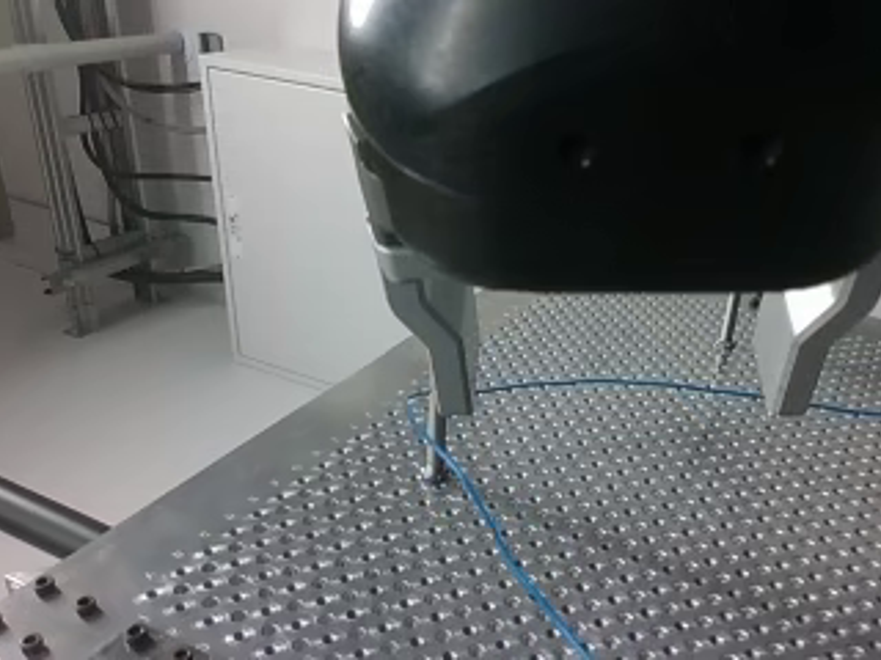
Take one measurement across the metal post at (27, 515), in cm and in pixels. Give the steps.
Real size ≈ 2.8 cm
Edge pixels: (17, 538), (37, 496)
Apparent size = √((37 - 17)² + (538 - 496)²) = 47 px
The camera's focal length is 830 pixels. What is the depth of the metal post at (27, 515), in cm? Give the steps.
Distance from the camera = focal length · real size / apparent size = 830 · 2.8 / 47 = 49.4 cm
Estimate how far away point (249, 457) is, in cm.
56.6
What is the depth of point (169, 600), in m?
0.448
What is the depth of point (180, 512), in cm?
51.1
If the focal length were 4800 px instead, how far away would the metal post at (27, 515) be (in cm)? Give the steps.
Distance from the camera = focal length · real size / apparent size = 4800 · 2.8 / 47 = 286.0 cm
